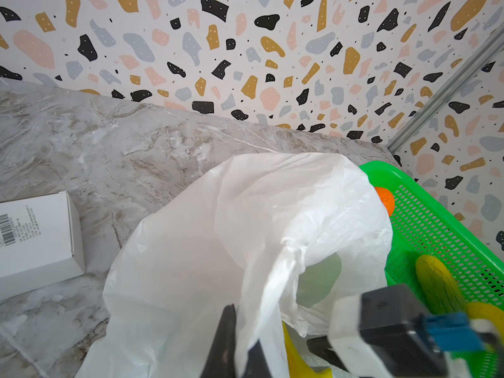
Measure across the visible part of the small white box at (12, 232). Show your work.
Physical size: about 10.0 cm
Opposite edges: (7, 201), (22, 292)
Apparent size = sqrt((22 - 7)^2 + (292 - 201)^2) = 92 px
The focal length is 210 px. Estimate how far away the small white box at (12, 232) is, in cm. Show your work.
Depth = focal length * physical size / apparent size = 210 * 10.0 / 92 = 22.8 cm
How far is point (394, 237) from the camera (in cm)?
47.2
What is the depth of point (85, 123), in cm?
41.4
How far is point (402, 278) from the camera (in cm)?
41.7
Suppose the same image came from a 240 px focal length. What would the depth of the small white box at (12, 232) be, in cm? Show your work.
Depth = focal length * physical size / apparent size = 240 * 10.0 / 92 = 26.1 cm
